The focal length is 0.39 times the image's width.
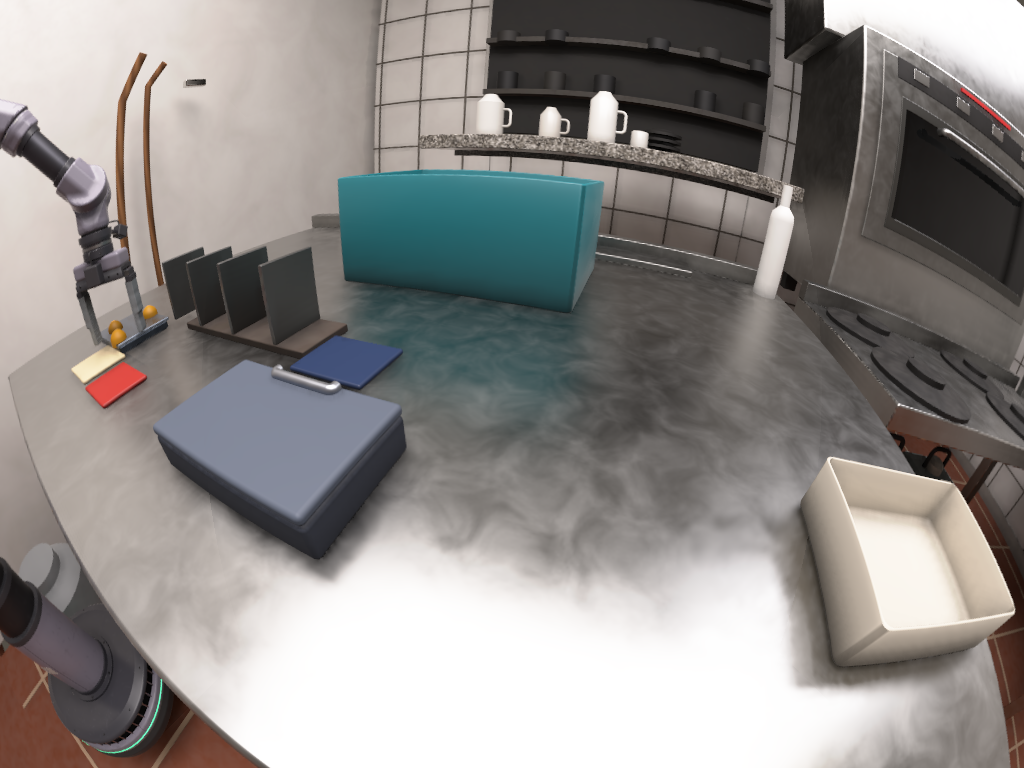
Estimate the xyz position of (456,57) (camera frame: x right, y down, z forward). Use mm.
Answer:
(-322, -1892, 1722)

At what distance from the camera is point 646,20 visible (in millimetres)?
1266

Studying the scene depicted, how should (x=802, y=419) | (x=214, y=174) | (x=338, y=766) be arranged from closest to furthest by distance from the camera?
1. (x=338, y=766)
2. (x=802, y=419)
3. (x=214, y=174)

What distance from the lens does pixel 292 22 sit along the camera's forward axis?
117.5 centimetres

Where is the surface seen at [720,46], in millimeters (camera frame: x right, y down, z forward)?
(1012, -1638, 1221)

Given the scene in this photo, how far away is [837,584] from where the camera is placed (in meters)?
0.20

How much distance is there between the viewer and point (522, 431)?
386 millimetres

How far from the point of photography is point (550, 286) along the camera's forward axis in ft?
2.10

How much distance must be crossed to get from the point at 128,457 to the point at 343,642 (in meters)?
0.34

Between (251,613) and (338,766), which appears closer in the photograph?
(338,766)

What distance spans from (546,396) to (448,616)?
0.27 metres

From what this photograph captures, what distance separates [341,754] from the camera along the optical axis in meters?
0.13

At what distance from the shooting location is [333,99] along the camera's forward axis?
170.8 centimetres

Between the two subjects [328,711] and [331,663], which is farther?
[331,663]

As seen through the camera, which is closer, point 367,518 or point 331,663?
point 331,663

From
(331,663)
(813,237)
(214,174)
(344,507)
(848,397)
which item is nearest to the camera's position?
(331,663)

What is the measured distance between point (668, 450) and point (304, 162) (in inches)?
88.79

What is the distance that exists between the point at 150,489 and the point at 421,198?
592 mm

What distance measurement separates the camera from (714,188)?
1.72 metres

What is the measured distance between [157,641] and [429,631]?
0.20 metres

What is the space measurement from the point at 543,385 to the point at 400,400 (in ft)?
0.54

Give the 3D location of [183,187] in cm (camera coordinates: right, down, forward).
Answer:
(-136.6, -81.7, 109.0)

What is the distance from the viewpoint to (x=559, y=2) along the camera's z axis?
52.20 inches
